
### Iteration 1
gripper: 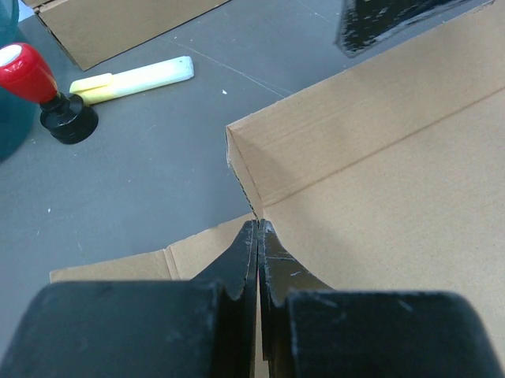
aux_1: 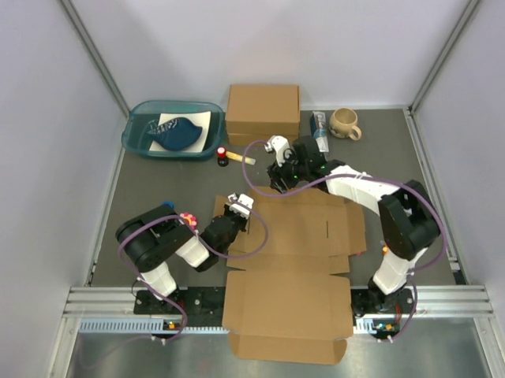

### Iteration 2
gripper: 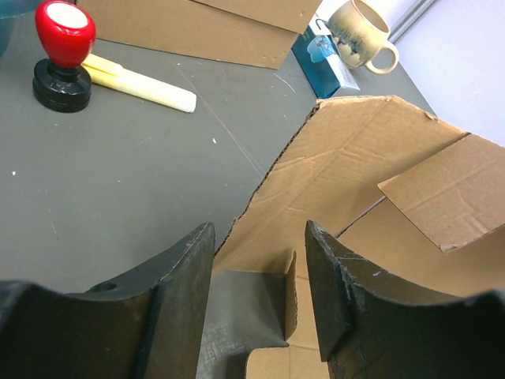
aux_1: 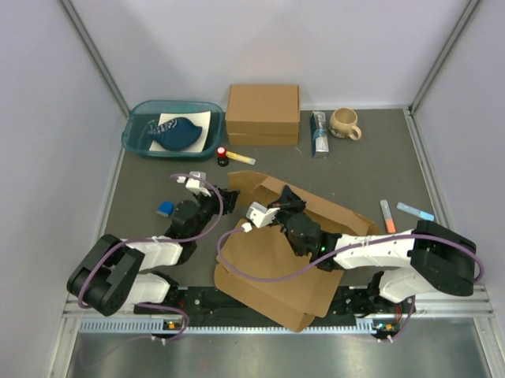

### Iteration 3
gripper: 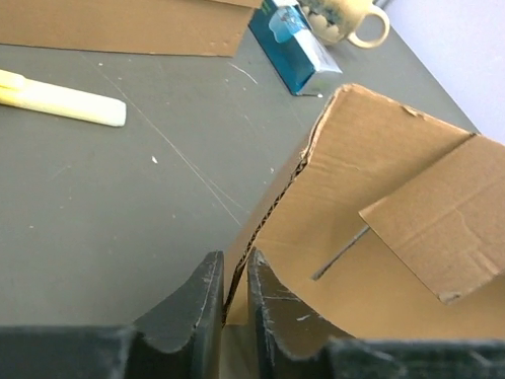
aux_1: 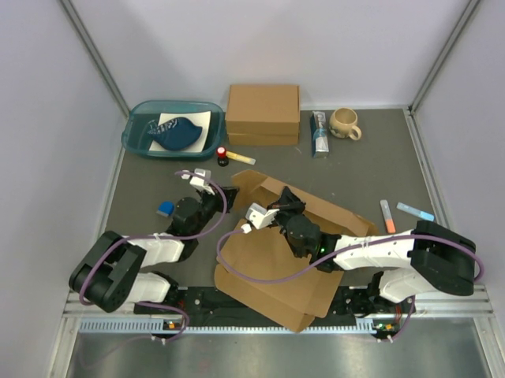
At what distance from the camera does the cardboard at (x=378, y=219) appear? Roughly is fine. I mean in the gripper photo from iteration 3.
16 cm
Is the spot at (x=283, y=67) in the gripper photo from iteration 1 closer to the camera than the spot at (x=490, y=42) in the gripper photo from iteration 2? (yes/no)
yes
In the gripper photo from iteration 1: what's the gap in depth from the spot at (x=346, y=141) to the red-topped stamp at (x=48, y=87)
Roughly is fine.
4 cm
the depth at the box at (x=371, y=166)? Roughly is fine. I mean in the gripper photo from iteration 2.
17 cm
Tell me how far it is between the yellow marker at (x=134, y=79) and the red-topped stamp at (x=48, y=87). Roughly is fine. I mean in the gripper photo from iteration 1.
7 cm
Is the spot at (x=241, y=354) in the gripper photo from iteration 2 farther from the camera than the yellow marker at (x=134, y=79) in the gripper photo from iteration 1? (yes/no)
no
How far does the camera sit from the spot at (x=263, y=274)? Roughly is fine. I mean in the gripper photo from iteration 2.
27 cm
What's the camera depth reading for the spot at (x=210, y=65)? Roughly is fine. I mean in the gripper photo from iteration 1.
28 cm
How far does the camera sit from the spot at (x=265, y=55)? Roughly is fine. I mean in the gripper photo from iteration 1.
28 cm
